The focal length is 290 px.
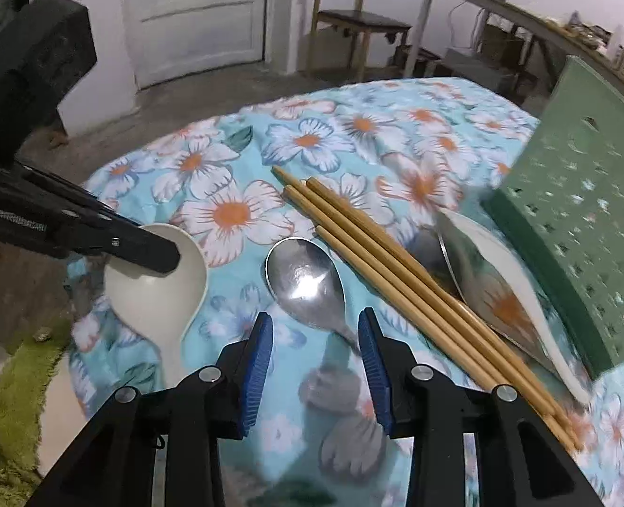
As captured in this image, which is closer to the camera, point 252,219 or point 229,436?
point 229,436

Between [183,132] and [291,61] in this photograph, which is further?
[291,61]

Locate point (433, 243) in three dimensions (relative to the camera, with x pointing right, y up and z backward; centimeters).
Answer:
(7.6, 0.6, -17.1)

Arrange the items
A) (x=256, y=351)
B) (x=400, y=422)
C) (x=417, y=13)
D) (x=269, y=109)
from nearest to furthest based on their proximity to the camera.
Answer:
(x=400, y=422)
(x=256, y=351)
(x=269, y=109)
(x=417, y=13)

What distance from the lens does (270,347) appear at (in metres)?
0.108

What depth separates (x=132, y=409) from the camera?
2.25 inches

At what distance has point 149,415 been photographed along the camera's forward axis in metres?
0.061

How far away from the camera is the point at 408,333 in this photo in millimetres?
140

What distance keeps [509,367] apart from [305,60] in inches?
68.23

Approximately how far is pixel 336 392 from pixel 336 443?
24 mm

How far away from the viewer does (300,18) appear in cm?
116.5

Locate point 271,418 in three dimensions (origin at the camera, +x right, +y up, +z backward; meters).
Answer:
(-0.018, -0.071, -0.110)

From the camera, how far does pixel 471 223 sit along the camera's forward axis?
14.6 cm

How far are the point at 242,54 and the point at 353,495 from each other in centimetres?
191.5

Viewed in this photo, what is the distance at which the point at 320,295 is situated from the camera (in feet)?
0.485

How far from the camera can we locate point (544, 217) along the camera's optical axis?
0.156m

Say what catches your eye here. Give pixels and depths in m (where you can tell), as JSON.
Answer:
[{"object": "long side table", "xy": [508, 13]}, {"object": "wooden chair", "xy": [354, 21], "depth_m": 0.982}, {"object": "white spoon", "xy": [161, 296], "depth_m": 0.141}, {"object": "white door", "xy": [196, 2]}, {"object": "metal spoon", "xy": [304, 284], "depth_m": 0.150}]

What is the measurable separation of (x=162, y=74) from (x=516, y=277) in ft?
5.988
